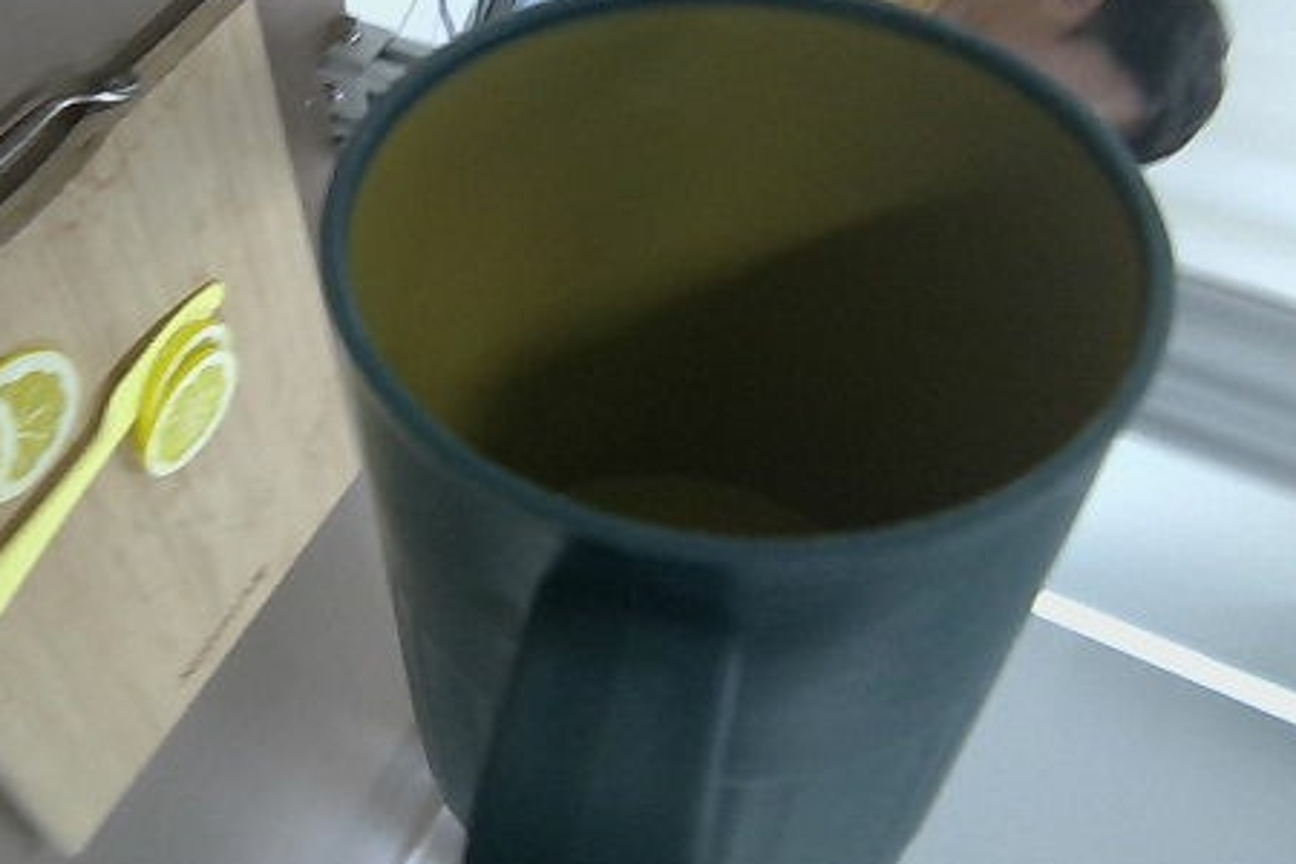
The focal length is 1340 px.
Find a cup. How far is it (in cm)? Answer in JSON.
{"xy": [753, 303], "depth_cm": 17.1}
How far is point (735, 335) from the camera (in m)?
0.175
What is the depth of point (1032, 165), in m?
0.139
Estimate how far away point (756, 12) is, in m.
0.149
